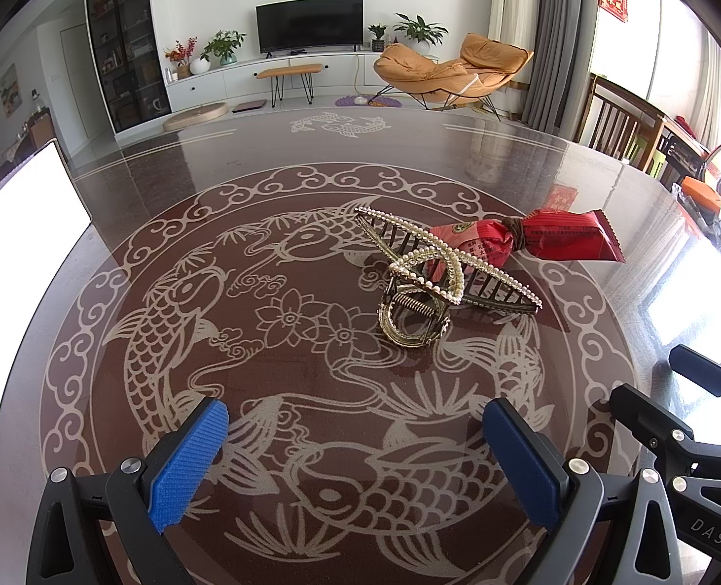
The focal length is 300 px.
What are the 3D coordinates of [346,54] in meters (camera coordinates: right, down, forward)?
(-0.100, -1.976, 1.948)

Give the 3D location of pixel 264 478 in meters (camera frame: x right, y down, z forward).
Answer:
(-0.036, 0.070, 0.096)

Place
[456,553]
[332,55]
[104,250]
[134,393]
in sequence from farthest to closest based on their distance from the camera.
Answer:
[332,55] → [104,250] → [134,393] → [456,553]

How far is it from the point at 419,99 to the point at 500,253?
1.749m

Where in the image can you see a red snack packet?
[534,238]

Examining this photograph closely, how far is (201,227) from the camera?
0.631 feet

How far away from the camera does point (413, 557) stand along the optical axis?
7.7 cm

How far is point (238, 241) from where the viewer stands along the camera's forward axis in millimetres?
181

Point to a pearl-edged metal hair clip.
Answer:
(440, 280)

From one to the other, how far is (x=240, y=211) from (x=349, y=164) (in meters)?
0.102

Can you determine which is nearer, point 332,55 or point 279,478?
point 279,478

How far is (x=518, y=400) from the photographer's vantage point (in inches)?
4.61

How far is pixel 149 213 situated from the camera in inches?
8.33

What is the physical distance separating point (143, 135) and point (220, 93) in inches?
37.07

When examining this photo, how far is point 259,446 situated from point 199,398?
3.6cm

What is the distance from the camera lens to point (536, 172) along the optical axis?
0.270 meters

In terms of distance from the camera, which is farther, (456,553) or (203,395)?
(203,395)

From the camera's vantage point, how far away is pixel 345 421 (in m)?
0.112

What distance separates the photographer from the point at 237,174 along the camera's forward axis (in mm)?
242

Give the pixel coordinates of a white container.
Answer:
(16, 218)
